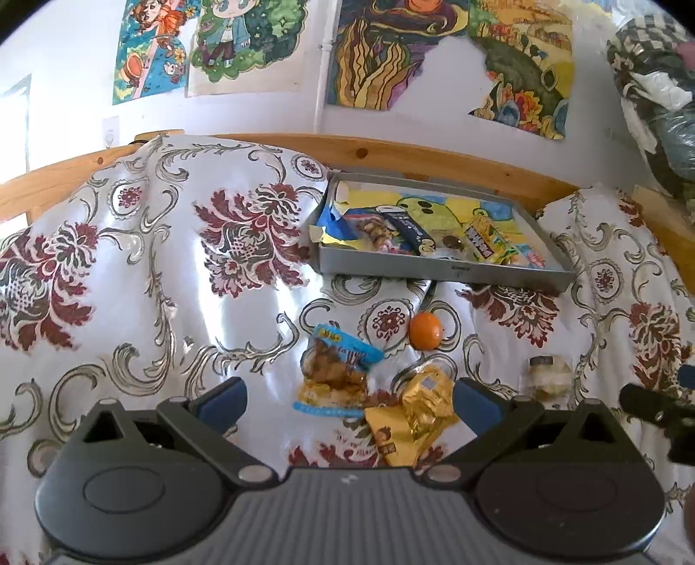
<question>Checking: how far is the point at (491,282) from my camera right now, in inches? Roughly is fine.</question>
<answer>Maybe 15 in.</answer>
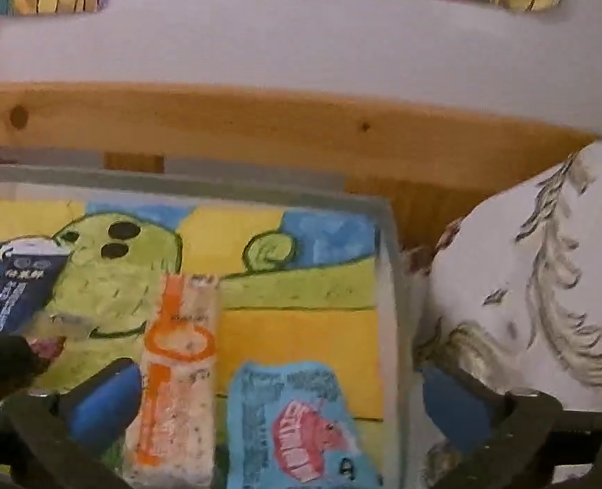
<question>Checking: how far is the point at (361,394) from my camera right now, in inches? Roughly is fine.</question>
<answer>Maybe 10 in.</answer>
